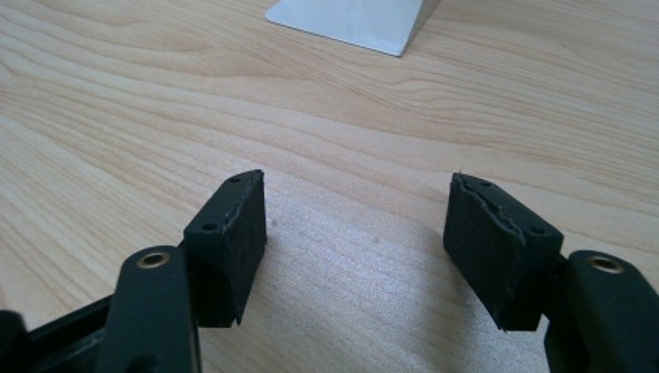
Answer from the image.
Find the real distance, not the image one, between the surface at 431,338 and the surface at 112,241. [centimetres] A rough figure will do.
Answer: Best guess: 10 centimetres.
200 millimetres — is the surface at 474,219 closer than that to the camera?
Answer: yep
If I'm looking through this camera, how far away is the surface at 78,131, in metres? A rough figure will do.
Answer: The camera is 0.13 metres from the surface at 78,131.
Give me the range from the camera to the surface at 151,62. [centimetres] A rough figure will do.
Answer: About 16 centimetres from the camera.
